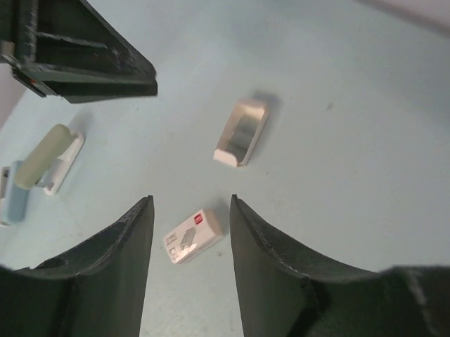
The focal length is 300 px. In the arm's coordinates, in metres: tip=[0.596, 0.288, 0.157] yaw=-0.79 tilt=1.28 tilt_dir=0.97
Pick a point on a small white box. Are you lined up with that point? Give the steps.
Small white box: pixel (193, 236)
Spot straight below the gripper: (277, 232)
Offset right in the picture: about -0.074 m
Offset up in the picture: about 0.000 m
Picture right, in the arm's axes = (cos(yaw), sin(yaw)) = (cos(-0.79), sin(-0.79)) = (0.704, -0.710)
Picture up, in the arm's axes = (-sin(yaw), cos(yaw)) = (0.710, 0.704)
Move = offset right * picture right + offset up * picture up = -0.074 * (0.704, -0.710) + 0.000 * (0.710, 0.704) = (-0.052, 0.053) m
Target = tip + move = (0.596, 0.288) + (-0.052, 0.053) = (0.544, 0.341) m
Distance to move = sqrt((-0.052)^2 + 0.053^2) = 0.074 m
Lined up (within 0.02 m)? 0.074 >= 0.02, so no
